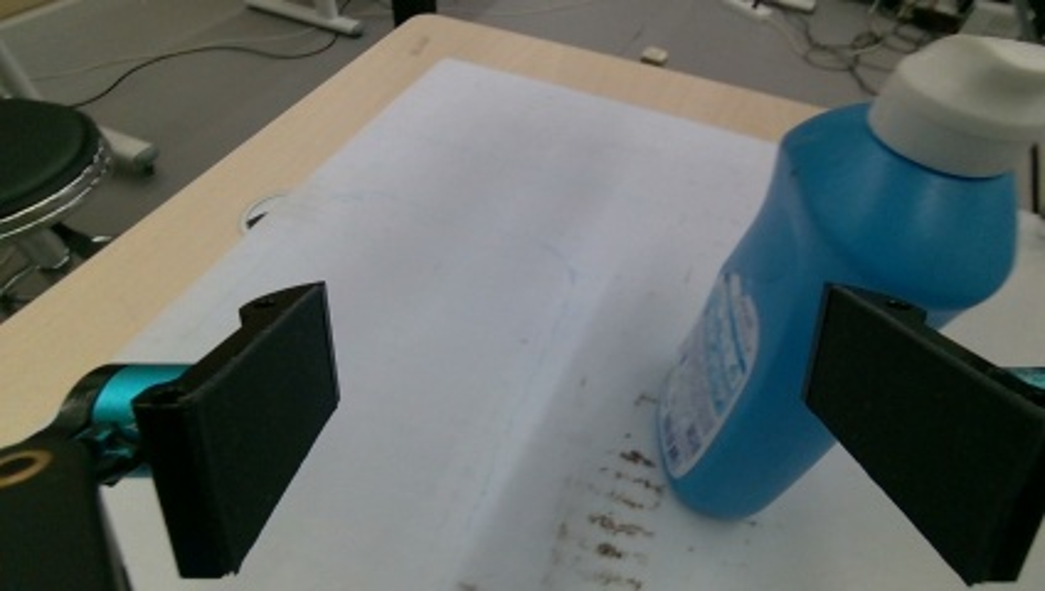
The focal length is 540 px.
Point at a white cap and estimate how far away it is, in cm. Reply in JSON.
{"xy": [955, 116], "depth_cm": 11.5}
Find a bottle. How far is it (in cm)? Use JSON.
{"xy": [886, 215], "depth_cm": 12.7}
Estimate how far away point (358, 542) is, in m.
0.223
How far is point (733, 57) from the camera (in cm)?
180.0
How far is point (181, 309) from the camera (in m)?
0.295
